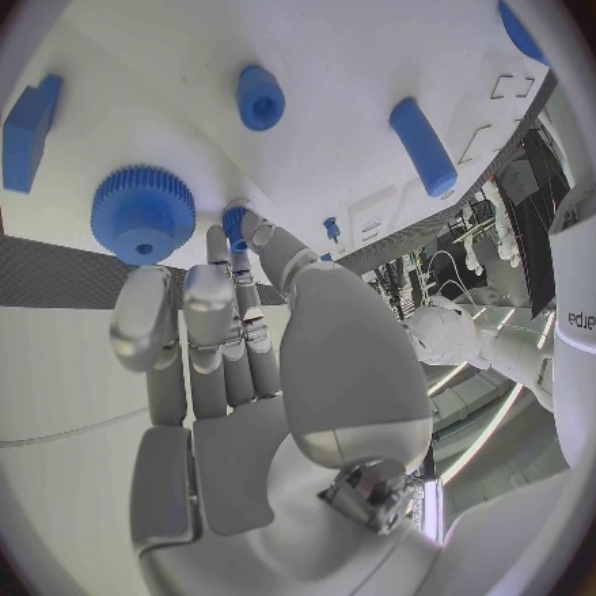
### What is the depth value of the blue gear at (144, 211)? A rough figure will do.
0.06 m

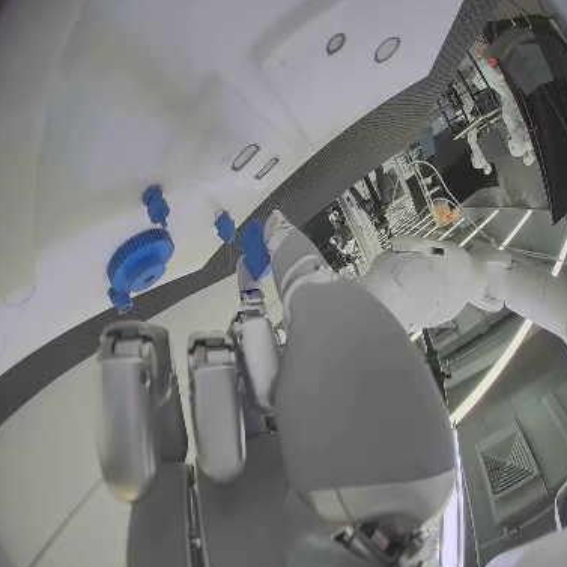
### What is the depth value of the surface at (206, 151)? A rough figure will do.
0.11 m

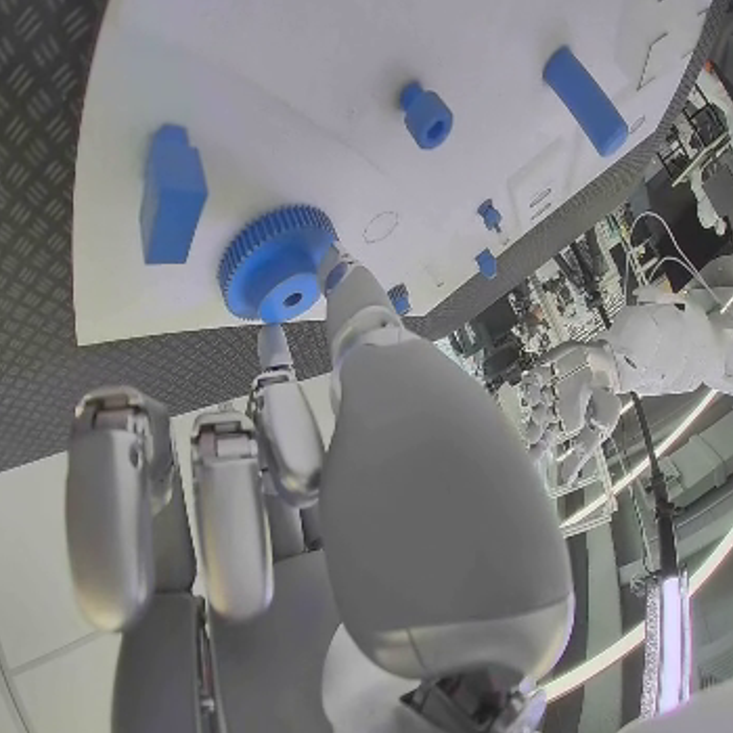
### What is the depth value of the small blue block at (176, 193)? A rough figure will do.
0.05 m

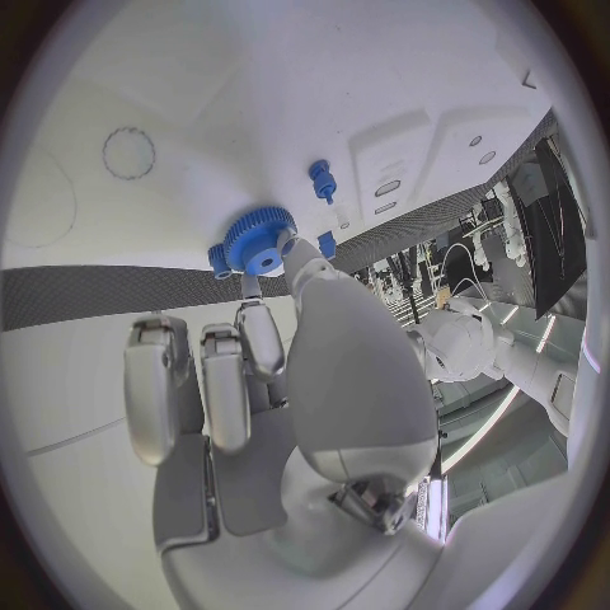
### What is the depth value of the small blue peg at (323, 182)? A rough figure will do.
0.09 m

